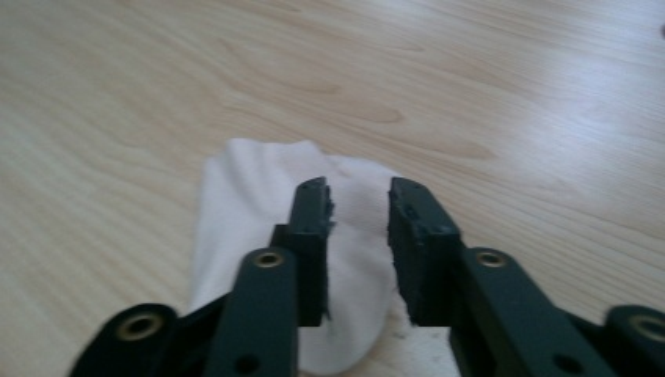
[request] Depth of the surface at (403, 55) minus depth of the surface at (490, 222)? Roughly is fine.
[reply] 7cm
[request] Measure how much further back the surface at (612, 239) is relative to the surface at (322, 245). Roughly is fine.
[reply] 7cm
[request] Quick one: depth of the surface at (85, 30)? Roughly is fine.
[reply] 25cm
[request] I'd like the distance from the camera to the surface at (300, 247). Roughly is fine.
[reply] 7cm
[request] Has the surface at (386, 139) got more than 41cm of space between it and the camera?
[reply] nope
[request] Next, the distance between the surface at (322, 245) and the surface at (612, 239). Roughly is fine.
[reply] 14cm
